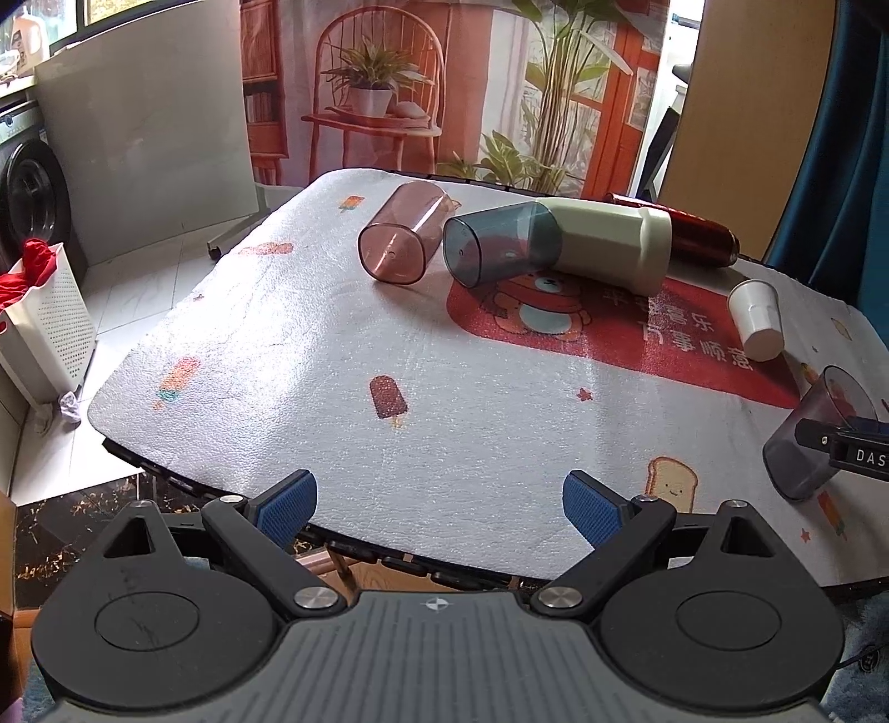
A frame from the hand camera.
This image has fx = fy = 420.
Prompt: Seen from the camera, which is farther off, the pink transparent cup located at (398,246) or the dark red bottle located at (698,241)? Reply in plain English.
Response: The dark red bottle is deeper.

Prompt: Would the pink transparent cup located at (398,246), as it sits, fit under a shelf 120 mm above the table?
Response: yes

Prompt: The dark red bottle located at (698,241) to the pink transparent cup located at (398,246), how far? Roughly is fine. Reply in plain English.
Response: Somewhere around 371 mm.

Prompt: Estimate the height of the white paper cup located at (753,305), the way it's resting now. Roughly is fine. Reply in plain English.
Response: It's 60 mm tall.

